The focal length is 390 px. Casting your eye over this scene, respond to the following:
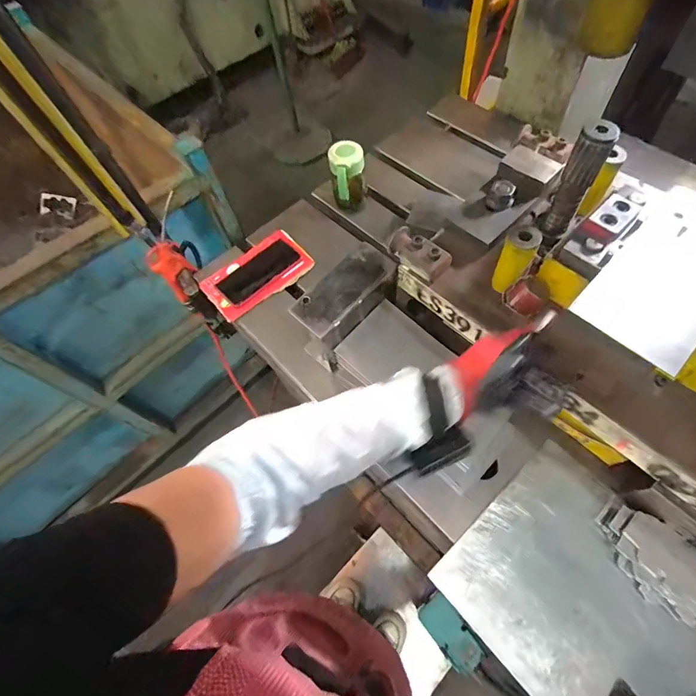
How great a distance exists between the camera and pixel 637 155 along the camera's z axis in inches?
43.79

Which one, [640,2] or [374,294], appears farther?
[374,294]

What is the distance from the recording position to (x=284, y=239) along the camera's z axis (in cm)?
79.0

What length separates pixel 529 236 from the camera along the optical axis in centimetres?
45.4

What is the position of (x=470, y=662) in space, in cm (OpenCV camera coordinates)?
(33.0, 84.0, 103.6)

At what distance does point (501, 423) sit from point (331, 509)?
92.9 cm

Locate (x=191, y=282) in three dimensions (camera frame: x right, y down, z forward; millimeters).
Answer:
(-318, -135, 817)

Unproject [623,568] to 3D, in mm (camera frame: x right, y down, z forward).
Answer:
(347, 276, 474)

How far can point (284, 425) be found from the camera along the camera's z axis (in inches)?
13.85

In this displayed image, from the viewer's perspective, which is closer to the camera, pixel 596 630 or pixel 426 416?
pixel 426 416

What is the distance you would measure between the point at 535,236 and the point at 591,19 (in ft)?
0.731

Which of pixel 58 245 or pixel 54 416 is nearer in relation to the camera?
pixel 58 245

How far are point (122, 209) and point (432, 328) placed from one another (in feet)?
1.963

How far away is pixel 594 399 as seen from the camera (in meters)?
0.467

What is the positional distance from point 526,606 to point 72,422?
1255mm

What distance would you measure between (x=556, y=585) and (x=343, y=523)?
920 mm

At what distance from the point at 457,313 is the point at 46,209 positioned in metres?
1.874

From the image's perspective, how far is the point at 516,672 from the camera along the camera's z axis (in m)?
0.456

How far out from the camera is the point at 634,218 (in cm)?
45.3

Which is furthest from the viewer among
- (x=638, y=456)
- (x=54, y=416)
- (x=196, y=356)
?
(x=196, y=356)

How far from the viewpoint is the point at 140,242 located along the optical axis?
95.5 cm

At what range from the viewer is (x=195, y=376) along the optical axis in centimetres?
155.4

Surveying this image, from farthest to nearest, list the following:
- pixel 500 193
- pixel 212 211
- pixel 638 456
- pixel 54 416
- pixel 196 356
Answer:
pixel 196 356 > pixel 54 416 > pixel 212 211 > pixel 500 193 > pixel 638 456
